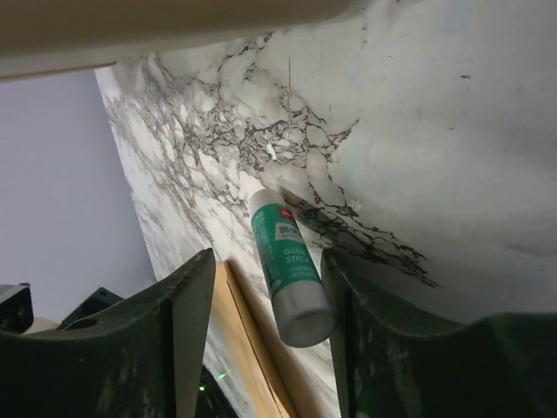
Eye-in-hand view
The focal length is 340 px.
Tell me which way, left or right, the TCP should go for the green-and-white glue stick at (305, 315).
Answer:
Right
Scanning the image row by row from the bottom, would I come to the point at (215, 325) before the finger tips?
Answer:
Yes
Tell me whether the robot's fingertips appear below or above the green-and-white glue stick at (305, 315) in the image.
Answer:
Above
